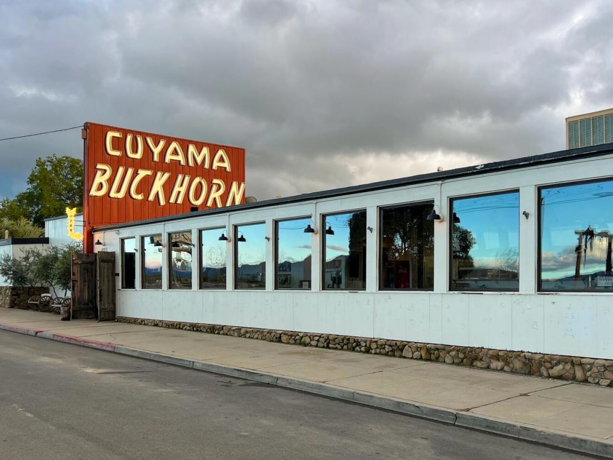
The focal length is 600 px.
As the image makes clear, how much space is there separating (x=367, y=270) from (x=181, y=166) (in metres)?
16.4

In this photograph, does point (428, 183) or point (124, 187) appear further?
point (124, 187)

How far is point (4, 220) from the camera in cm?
5663

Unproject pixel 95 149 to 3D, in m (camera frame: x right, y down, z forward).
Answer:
(-8.52, -3.27, 24.17)

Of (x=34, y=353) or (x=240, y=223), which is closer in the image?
(x=34, y=353)

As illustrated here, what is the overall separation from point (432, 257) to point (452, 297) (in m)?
0.95

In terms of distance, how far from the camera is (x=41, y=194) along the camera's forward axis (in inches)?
2503

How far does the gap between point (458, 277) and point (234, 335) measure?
7.40m

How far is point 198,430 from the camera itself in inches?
272

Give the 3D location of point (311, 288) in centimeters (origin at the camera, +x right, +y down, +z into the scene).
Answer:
(13, 142, 1468)

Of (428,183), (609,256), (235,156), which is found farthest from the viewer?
(235,156)

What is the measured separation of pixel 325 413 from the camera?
8107mm

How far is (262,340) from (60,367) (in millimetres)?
5570

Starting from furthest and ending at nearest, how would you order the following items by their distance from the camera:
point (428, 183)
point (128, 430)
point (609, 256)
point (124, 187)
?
point (124, 187) → point (428, 183) → point (609, 256) → point (128, 430)

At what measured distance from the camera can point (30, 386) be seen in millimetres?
9417

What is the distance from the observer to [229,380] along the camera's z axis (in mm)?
10657

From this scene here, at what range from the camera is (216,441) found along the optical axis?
255 inches

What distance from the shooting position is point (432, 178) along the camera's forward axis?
479 inches

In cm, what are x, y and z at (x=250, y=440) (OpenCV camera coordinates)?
(-61, 229, 653)

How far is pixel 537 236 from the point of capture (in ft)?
34.5

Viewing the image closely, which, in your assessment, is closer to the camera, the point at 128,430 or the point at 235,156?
the point at 128,430

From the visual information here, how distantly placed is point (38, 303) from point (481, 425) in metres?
24.4

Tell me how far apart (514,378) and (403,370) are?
6.27ft
